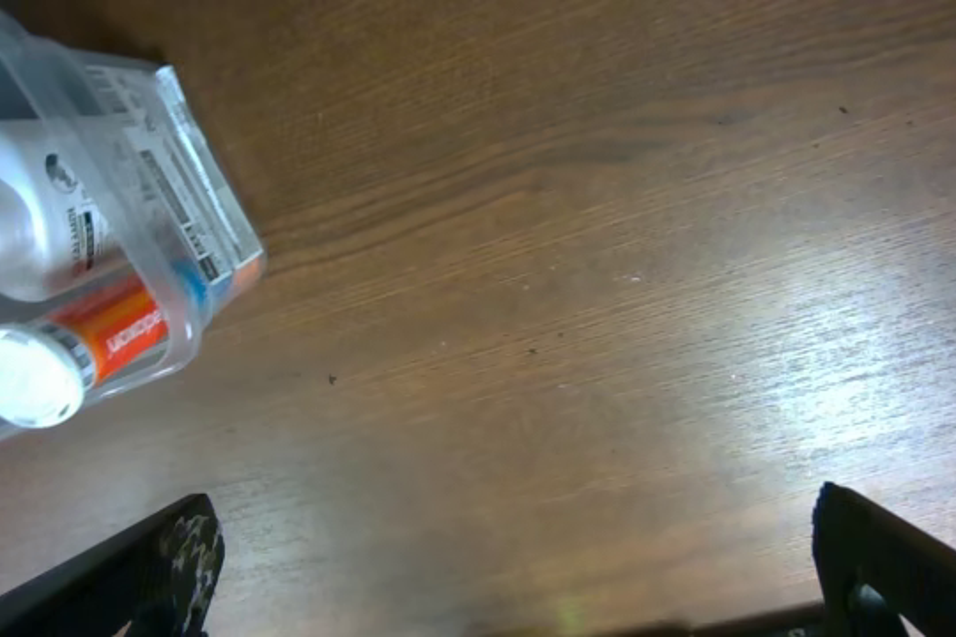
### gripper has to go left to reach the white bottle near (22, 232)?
yes

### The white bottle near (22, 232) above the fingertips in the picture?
yes

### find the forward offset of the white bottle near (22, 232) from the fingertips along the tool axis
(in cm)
11.0 cm

